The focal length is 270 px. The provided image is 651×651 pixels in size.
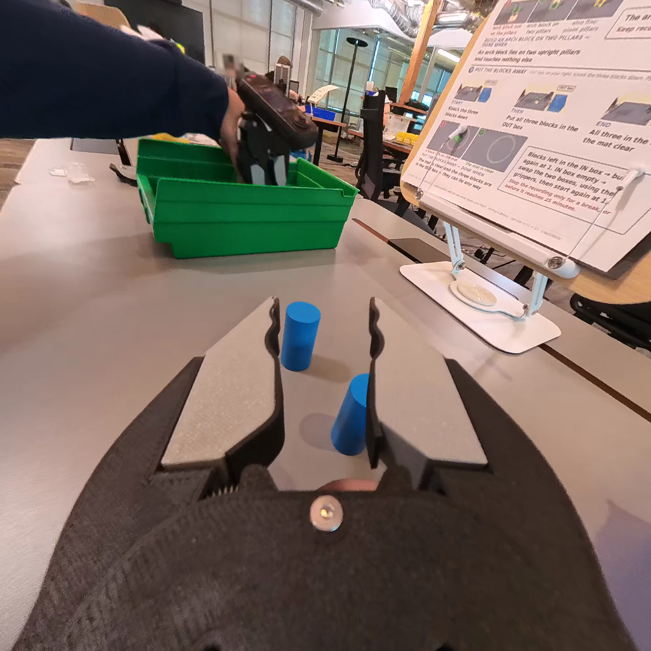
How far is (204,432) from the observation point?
6.8 centimetres

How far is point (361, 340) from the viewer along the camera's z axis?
312 millimetres

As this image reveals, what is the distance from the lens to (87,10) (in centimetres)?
111.1

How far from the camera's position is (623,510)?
215 mm

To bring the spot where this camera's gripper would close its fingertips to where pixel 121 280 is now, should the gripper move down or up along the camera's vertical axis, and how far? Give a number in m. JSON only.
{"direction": "up", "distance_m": 0.036}

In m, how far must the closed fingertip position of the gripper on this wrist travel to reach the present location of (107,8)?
1.854

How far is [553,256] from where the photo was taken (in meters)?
0.262

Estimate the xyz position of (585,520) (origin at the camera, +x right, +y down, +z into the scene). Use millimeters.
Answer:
(193, 145, 203)

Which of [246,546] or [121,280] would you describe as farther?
[121,280]

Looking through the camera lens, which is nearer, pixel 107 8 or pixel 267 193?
pixel 267 193

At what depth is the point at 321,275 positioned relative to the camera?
412 mm

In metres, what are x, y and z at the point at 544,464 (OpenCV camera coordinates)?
(0.050, 0.031, 0.062)

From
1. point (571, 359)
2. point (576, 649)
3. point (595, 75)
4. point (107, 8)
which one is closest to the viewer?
point (576, 649)

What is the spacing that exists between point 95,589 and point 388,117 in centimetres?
378.3

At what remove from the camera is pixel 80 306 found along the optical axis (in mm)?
268

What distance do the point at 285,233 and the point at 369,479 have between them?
35.0 centimetres

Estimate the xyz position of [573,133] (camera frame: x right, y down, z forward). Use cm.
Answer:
(24.2, -18.7, 26.6)

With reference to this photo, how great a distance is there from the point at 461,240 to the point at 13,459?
3874 mm

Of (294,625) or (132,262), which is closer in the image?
(294,625)

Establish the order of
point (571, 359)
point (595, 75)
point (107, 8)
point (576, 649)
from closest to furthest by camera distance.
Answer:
1. point (576, 649)
2. point (595, 75)
3. point (571, 359)
4. point (107, 8)

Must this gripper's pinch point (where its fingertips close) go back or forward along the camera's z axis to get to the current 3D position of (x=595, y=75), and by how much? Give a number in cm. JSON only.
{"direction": "forward", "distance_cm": 10.3}

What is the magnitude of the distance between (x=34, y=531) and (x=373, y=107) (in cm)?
183.7

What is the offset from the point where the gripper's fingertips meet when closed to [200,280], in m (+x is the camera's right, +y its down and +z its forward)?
(-0.155, -0.041, 0.187)

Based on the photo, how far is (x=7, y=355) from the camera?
21.4 cm

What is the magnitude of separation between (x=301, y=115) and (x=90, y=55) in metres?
0.219

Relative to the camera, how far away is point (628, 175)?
231 millimetres

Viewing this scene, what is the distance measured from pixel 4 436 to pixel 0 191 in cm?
293.3
